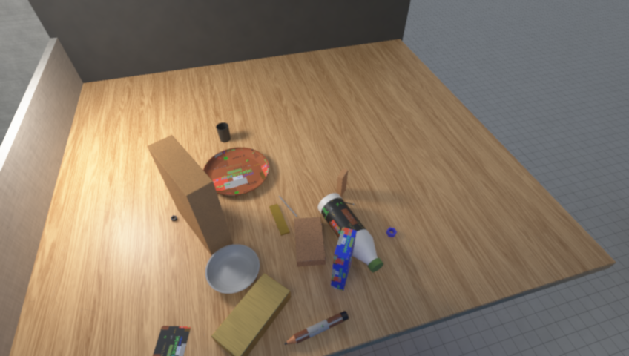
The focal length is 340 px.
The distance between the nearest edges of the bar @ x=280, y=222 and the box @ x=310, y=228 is 0.4 in.
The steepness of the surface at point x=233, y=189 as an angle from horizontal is 4°.
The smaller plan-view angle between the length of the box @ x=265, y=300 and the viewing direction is 34°.
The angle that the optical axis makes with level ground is 48°.
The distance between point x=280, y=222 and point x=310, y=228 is 2.9 in.
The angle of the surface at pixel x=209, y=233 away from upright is 0°.
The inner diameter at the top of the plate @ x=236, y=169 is 6.5 in.
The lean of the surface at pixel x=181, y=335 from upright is 90°.
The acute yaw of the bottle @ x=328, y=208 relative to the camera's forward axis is 30°.
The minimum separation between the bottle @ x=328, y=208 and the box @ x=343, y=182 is 0.8 in.
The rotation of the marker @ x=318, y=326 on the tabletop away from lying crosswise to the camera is 25°.
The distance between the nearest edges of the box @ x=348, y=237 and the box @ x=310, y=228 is 0.9 in.
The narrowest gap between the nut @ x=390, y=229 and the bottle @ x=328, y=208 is 2.0 in.
